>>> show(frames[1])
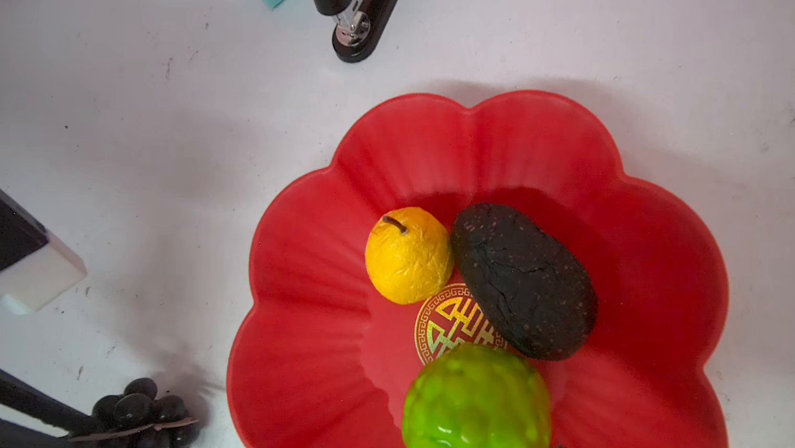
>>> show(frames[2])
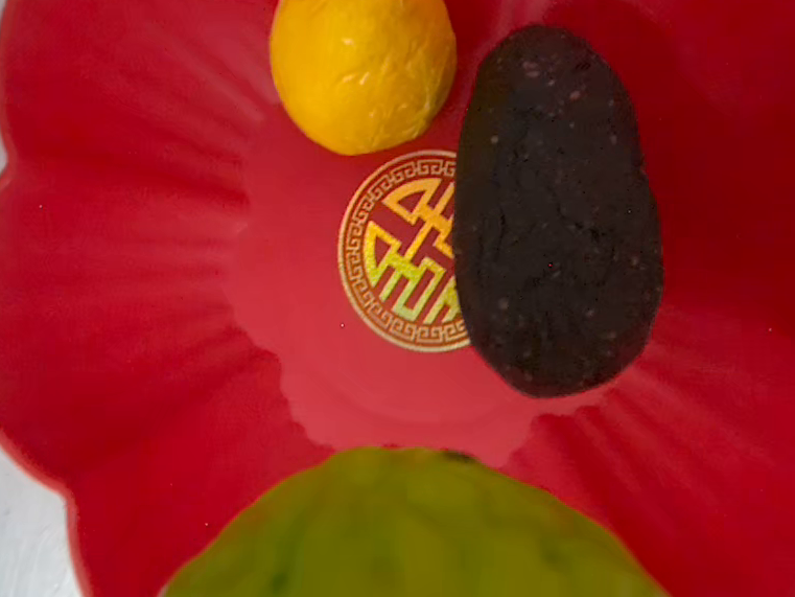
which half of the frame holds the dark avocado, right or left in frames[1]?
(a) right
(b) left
(a) right
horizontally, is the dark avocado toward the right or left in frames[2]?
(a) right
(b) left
(a) right
